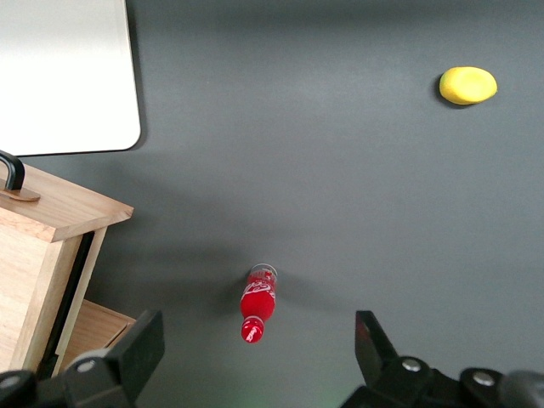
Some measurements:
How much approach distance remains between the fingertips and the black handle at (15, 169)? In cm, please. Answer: roughly 17.1 cm
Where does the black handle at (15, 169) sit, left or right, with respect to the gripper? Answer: left
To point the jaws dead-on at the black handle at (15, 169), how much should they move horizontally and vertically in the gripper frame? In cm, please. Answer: left 24.6 cm / up 6.6 cm
